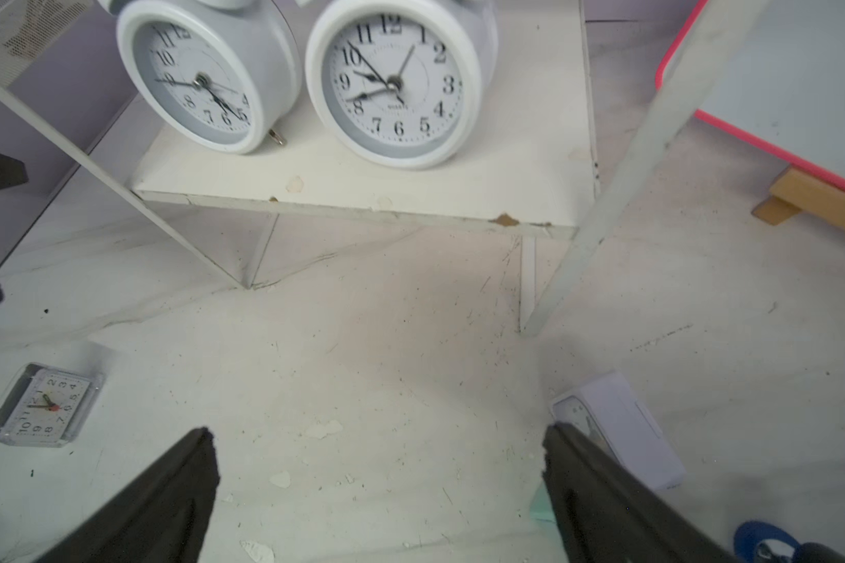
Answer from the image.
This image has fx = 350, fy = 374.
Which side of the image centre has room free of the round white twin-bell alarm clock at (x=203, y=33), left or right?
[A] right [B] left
A
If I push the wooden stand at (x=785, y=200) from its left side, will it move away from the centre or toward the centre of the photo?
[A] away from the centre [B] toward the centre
A
